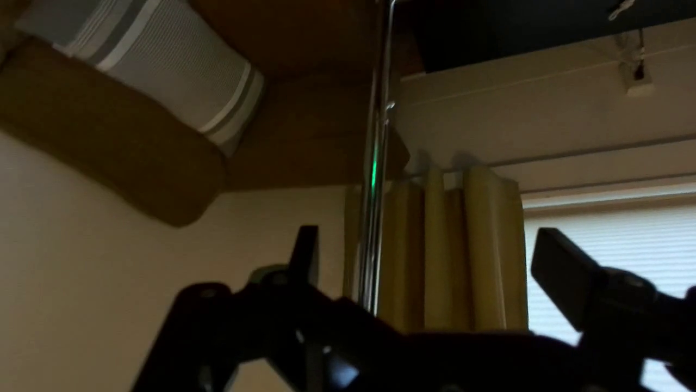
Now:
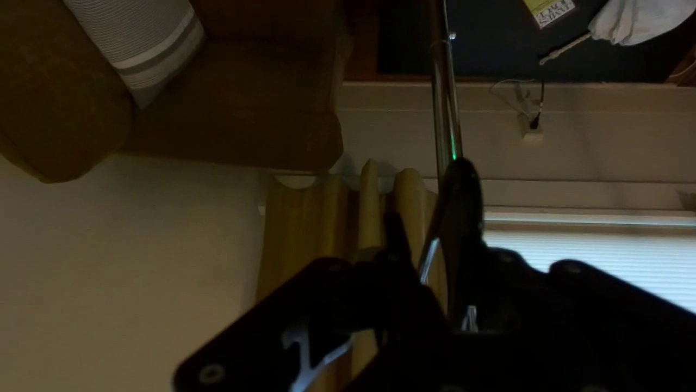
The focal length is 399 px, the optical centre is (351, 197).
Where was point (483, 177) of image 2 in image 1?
[576, 150]
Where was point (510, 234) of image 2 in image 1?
[610, 215]
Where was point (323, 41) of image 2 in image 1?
[366, 58]
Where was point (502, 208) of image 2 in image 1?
[599, 187]
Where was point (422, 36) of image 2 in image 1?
[461, 28]
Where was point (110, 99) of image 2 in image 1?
[203, 156]
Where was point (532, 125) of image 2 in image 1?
[636, 75]
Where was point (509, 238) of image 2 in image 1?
[608, 220]
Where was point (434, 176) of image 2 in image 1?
[515, 159]
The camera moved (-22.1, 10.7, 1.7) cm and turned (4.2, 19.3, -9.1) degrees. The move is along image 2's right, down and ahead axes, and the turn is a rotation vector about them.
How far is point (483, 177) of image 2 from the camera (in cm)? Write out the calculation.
In image 1: (576, 150)
Lens distortion: small
Corrected for the turn = (576, 150) rotated by (-4.2, -19.3, 9.1) degrees = (424, 205)
Parallax in x = 424 - 483 = -59 px
Pixels from centre = 424 - 351 = 73 px
Depth = (focal length * move right - pixels from centre * move ahead) / parallax = (399 * (-22.1) - 73 * 1.7) / (-59) = (-8817.9 - 124.1) / (-59) = -8942 / (-59) = 151.6 cm
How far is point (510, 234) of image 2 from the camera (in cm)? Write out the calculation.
In image 1: (610, 215)
Lens distortion: small
Corrected for the turn = (610, 215) rotated by (-4.2, -19.3, 9.1) degrees = (443, 266)
Parallax in x = 443 - 510 = -67 px
Pixels from centre = 443 - 351 = 92 px
Depth = (focal length * move right - pixels from centre * move ahead) / parallax = (399 * (-22.1) - 92 * 1.7) / (-67) = (-8817.9 - 156.4) / (-67) = -8974.3 / (-67) = 133.9 cm
